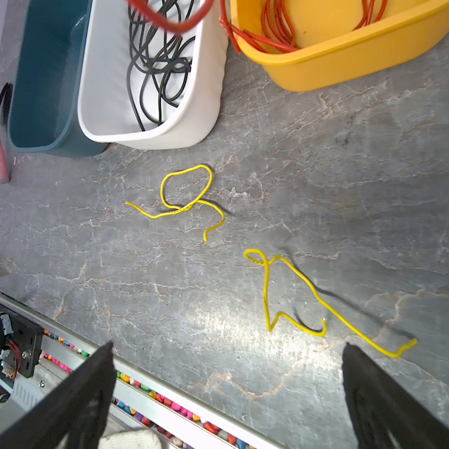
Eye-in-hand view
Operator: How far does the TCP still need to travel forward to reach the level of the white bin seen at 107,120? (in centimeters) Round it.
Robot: 26 centimeters
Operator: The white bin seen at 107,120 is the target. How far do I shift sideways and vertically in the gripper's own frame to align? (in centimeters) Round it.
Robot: 14 centimeters to the left / 5 centimeters up
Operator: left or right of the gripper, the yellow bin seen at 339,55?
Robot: Right
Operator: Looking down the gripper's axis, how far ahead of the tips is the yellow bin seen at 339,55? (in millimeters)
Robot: 134 millimeters
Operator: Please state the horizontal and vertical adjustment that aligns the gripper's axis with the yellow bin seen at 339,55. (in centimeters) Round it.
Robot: 8 centimeters to the right / 10 centimeters up
